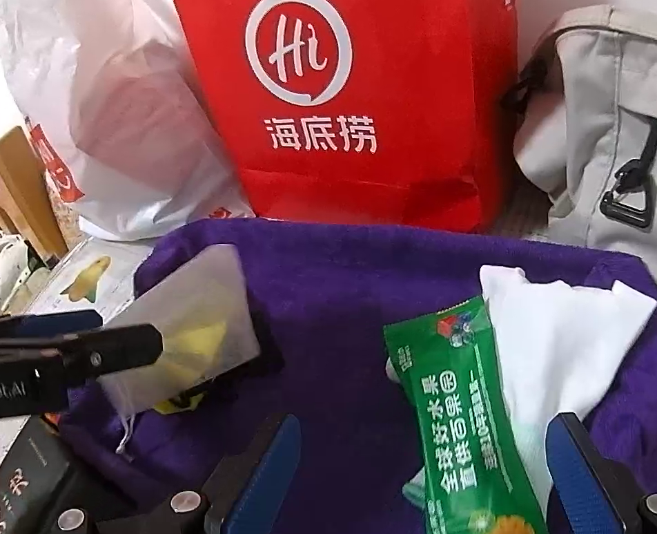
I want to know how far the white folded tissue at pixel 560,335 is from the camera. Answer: 171 mm.
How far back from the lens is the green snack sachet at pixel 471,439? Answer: 171 mm.
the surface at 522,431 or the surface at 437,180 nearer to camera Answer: The surface at 522,431.
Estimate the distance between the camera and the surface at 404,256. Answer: 278 mm.
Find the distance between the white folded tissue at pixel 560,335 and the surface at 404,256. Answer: 126 mm.
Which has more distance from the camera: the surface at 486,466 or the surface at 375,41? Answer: The surface at 375,41.
